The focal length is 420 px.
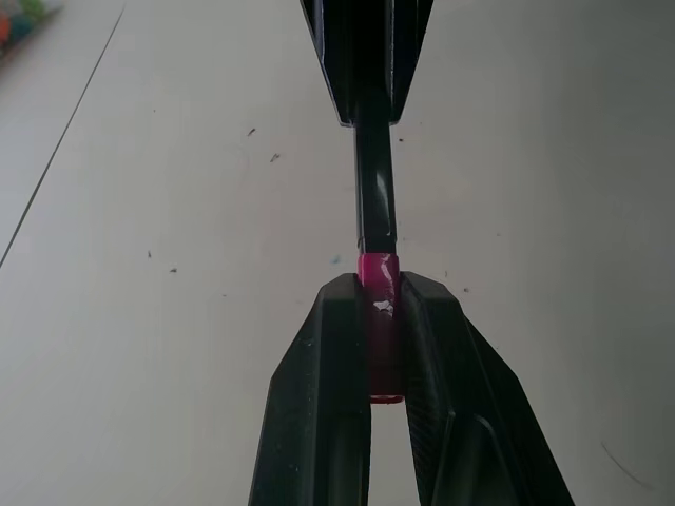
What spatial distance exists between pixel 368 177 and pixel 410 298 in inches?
1.40

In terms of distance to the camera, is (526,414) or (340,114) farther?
(340,114)

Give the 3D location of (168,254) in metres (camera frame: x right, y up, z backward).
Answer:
(-0.078, 0.000, -0.190)

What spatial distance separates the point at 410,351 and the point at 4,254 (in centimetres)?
24.5

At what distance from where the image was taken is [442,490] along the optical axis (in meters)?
0.065

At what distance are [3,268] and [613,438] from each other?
0.915 feet

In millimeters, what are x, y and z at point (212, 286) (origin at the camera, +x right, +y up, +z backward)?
(-52, -13, -174)

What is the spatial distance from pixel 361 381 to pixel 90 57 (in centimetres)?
37.0

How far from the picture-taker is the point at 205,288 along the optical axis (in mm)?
175

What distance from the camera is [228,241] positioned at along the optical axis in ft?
0.606

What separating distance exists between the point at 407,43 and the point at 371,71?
0.011 m

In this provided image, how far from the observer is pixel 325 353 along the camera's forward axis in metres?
0.066

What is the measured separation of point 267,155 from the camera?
0.677 feet

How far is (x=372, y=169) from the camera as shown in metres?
0.104

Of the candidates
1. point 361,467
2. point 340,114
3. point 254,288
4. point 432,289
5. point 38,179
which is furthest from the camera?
point 38,179

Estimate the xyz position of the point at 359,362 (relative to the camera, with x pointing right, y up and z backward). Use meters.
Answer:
(0.003, -0.017, -0.065)

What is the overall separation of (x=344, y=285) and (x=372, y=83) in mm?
54

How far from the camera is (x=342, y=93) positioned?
0.349 ft

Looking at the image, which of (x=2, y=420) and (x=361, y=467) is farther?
(x=2, y=420)

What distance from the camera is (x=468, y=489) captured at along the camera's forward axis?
62 mm

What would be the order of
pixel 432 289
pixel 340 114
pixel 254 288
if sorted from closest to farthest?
pixel 432 289
pixel 340 114
pixel 254 288

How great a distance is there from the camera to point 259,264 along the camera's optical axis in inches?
6.83

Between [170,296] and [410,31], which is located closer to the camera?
[410,31]
